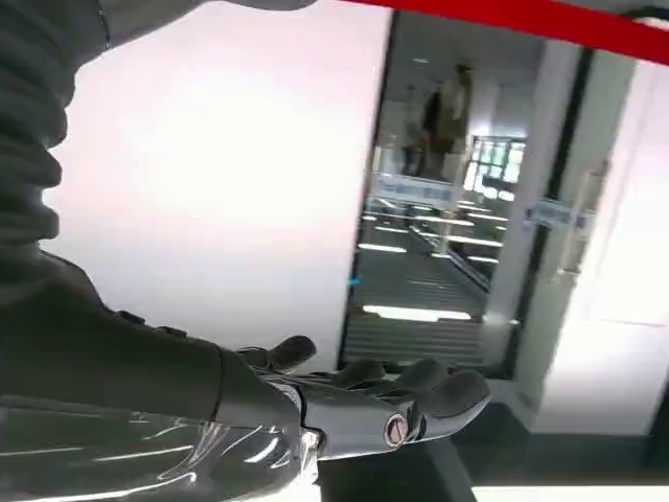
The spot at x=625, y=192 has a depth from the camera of 2.67m.
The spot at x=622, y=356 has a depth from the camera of 3.02m.
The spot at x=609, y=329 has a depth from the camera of 2.94m.
